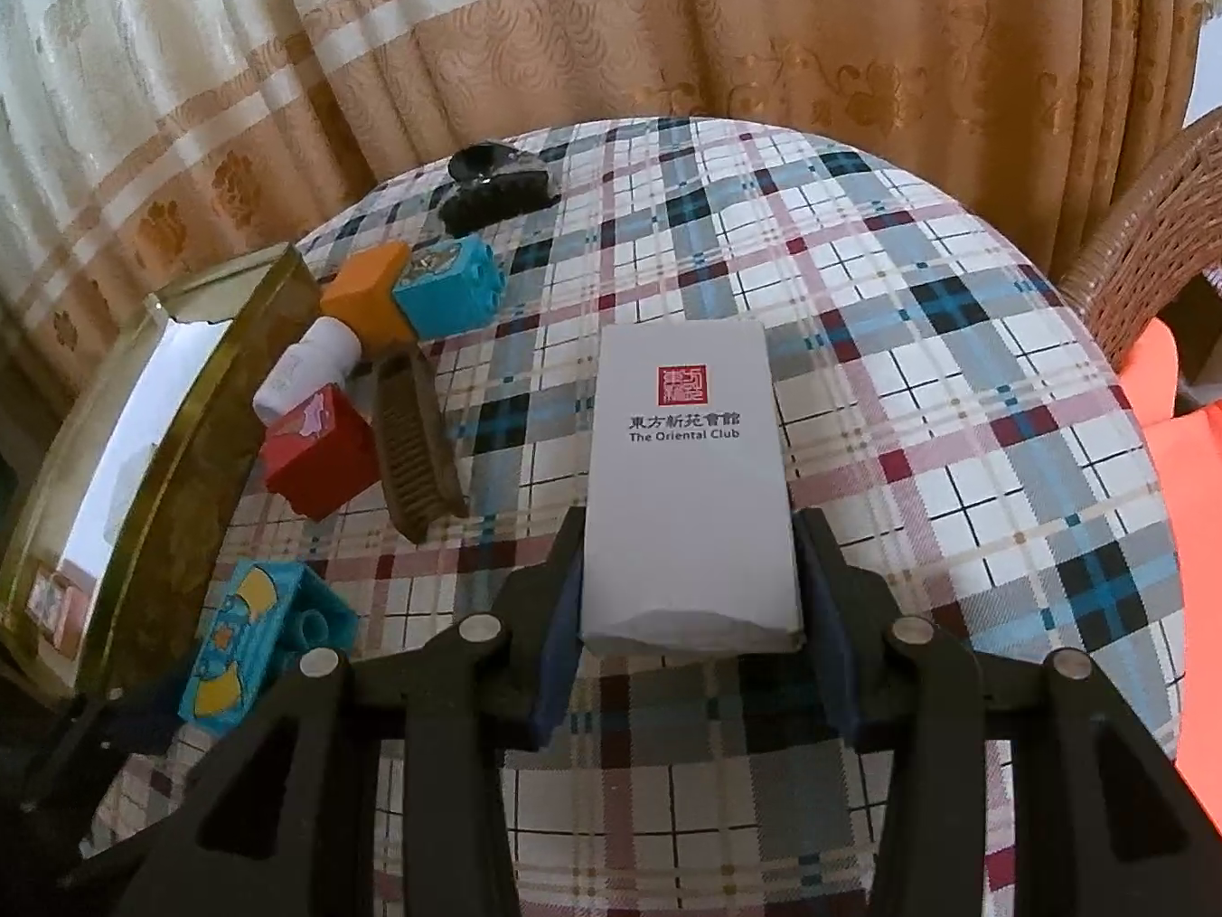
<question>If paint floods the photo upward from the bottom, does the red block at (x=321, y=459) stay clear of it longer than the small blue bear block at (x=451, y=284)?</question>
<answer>no</answer>
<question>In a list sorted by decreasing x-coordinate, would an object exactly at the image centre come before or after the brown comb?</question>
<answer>before</answer>
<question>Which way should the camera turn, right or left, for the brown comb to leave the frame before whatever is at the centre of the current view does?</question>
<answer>right</answer>
